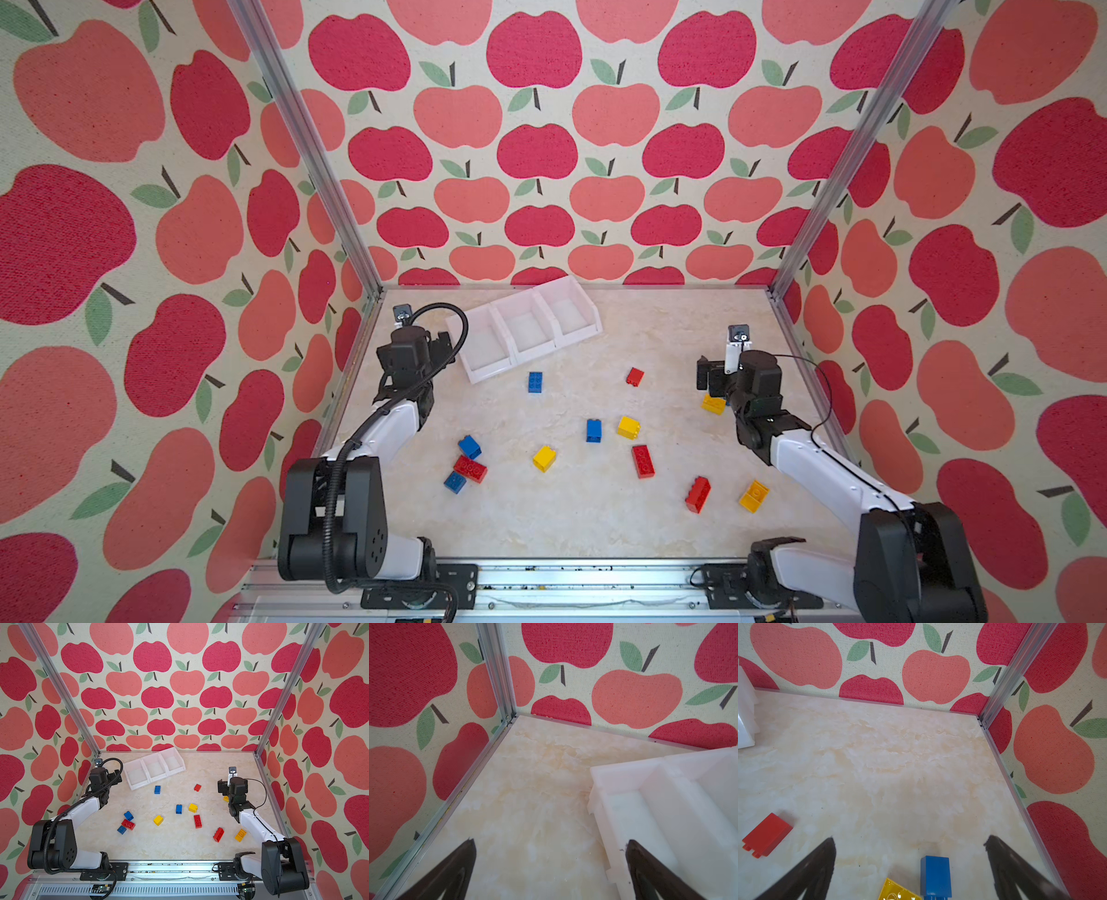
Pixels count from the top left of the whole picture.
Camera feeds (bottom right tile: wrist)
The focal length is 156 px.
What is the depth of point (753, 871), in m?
0.191
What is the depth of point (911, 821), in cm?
26.0
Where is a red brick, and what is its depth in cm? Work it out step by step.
Pixel: (766, 834)
Endpoints: (756, 826), (777, 845)
Span in the image = sqrt((777 - 756)**2 + (845 - 826)**2) = 28 px
True span ~ 3.6 cm
Distance = focal length * true span / span in the image = 156 * 3.6 / 28 = 20.1 cm
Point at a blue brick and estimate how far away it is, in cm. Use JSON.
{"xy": [935, 875], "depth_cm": 19.5}
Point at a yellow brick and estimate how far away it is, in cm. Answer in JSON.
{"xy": [898, 891], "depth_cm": 18.7}
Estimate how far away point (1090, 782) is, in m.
0.260
